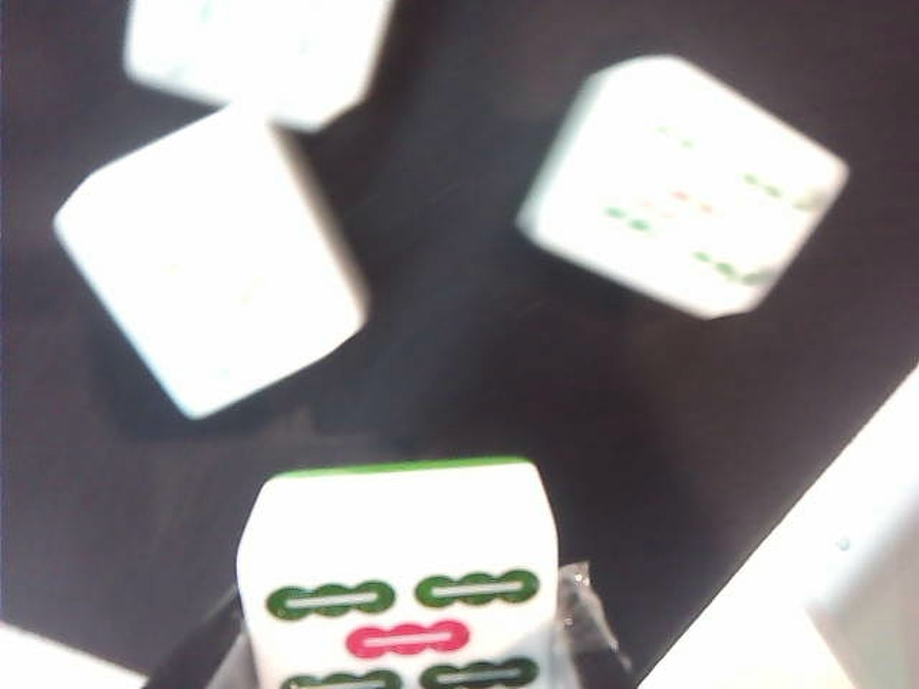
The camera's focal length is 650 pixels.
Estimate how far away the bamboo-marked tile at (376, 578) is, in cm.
9.3
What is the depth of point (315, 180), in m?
0.139
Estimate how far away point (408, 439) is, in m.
0.165
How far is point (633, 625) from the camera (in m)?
0.196
